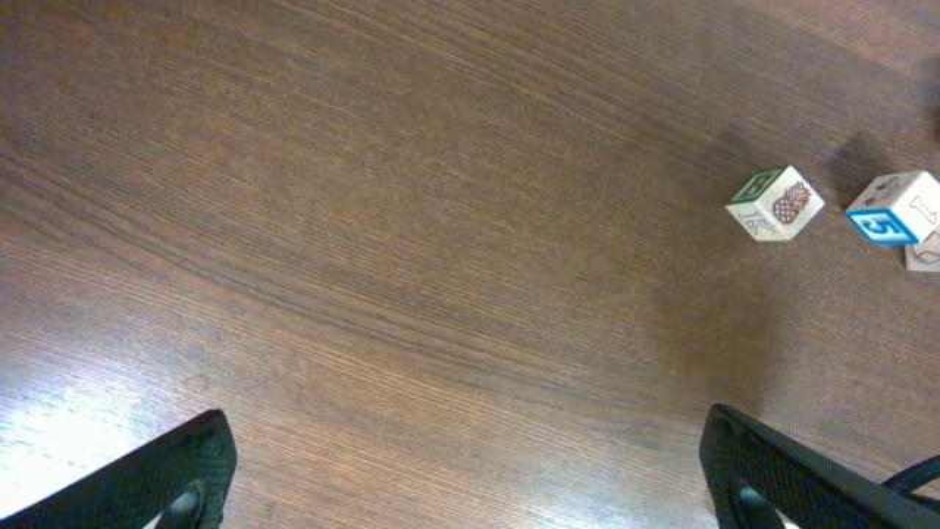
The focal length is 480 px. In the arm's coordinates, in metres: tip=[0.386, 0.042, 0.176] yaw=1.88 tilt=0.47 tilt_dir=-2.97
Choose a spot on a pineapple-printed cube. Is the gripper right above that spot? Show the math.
Pineapple-printed cube: at (774, 206)
Spot straight below the gripper: (446, 324)
Error right in the image ≈ 0.181 m
Error up in the image ≈ 0.069 m
Image right, in the arm's axes = (cos(yaw), sin(yaw)) = (cos(1.88), sin(1.88)) = (-0.304, 0.953)
Image up, in the arm's axes = (-sin(yaw), cos(yaw)) = (-0.953, -0.304)
Move = error right * image right + error up * image up = 0.181 * (-0.304, 0.953) + 0.069 * (-0.953, -0.304) = (-0.121, 0.152) m
Target = tip + move = (0.386, 0.042) + (-0.121, 0.152) = (0.265, 0.194) m
Distance to move = sqrt((-0.121)^2 + 0.152^2) = 0.194 m
Lined up (within 0.02 m)? 0.194 >= 0.02, so no
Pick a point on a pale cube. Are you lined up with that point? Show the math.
Pale cube: at (892, 212)
Spot straight below the gripper: (446, 324)
Error right in the image ≈ 0.251 m
Error up in the image ≈ 0.067 m
Image right, in the arm's axes = (cos(yaw), sin(yaw)) = (cos(1.88), sin(1.88)) = (-0.304, 0.953)
Image up, in the arm's axes = (-sin(yaw), cos(yaw)) = (-0.953, -0.304)
Move = error right * image right + error up * image up = 0.251 * (-0.304, 0.953) + 0.067 * (-0.953, -0.304) = (-0.140, 0.219) m
Target = tip + move = (0.386, 0.042) + (-0.140, 0.219) = (0.246, 0.261) m
Distance to move = sqrt((-0.140)^2 + 0.219^2) = 0.260 m
Lined up (within 0.02 m)? 0.260 >= 0.02, so no
